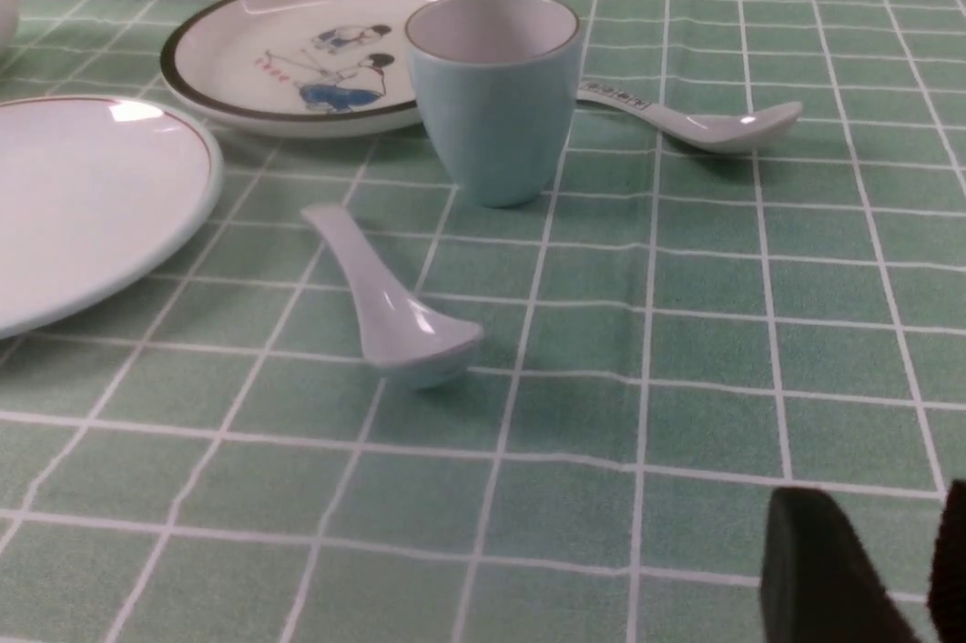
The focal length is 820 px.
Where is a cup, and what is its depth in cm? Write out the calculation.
Pixel: (493, 41)
Edge pixels: (416, 100), (574, 100)
Size in pixels = 574 - 416 = 158 px
Actual size ≈ 6.7 cm
Distance from the camera = focal length × actual size / size in pixels = 820 × 6.7 / 158 = 34.8 cm
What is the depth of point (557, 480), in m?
0.273
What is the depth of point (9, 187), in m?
0.380
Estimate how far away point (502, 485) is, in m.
0.271
